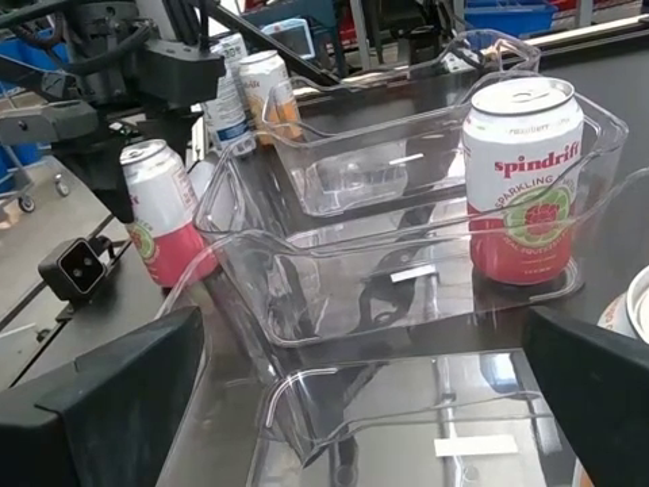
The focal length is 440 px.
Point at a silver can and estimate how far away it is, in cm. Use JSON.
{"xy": [525, 119], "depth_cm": 23.5}
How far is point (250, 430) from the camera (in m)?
0.263
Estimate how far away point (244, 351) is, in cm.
31.8
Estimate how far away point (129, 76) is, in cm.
32.4
